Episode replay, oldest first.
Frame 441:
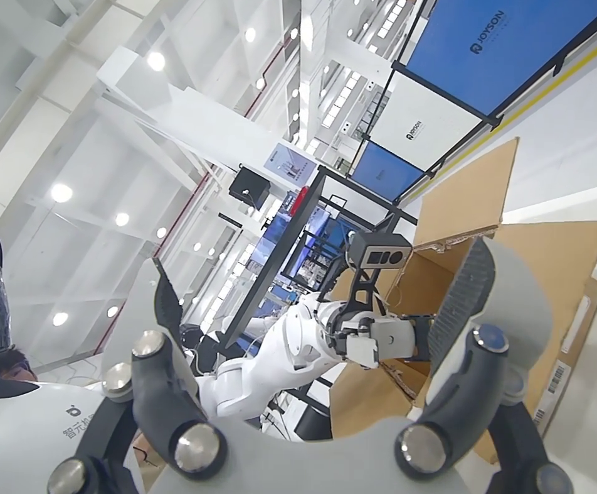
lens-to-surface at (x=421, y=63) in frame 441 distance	235.2 cm.
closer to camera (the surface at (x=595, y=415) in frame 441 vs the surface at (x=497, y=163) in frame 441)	The surface at (x=595, y=415) in frame 441.
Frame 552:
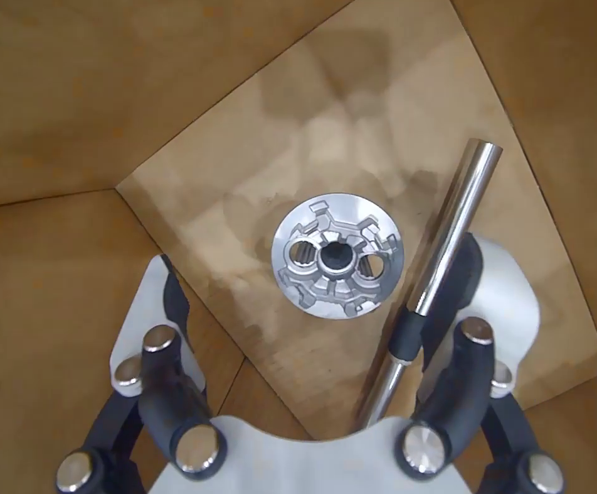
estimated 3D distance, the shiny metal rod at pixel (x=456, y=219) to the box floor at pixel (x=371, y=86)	9.1 cm.
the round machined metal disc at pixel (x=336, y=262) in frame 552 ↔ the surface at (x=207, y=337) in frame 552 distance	11.4 cm.
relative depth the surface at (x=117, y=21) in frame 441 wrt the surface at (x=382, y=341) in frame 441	311.2 cm.
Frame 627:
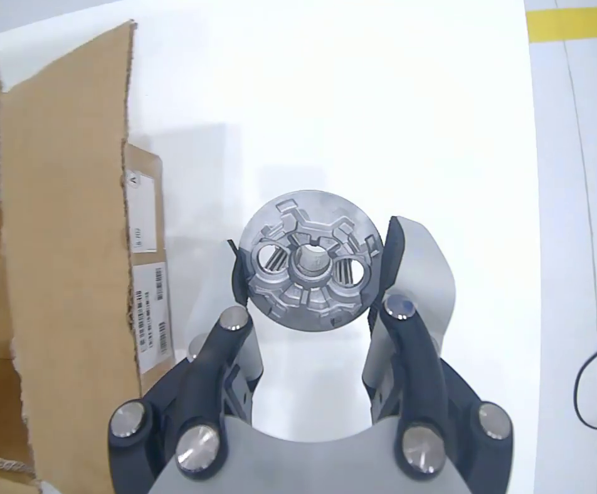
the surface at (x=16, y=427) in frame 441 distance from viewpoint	37.6 cm.
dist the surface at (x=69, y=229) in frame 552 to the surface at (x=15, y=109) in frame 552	8.3 cm.
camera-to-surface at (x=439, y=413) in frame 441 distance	6.3 cm.
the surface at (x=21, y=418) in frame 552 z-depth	10.6 cm.
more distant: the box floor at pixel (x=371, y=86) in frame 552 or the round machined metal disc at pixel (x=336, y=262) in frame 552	The box floor.
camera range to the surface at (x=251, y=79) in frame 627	31.1 cm.
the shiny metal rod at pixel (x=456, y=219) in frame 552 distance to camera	16.6 cm.
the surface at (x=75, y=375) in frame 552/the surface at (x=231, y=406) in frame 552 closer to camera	The surface at (x=75, y=375) in frame 552.
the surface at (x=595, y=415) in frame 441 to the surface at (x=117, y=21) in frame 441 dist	484.4 cm.
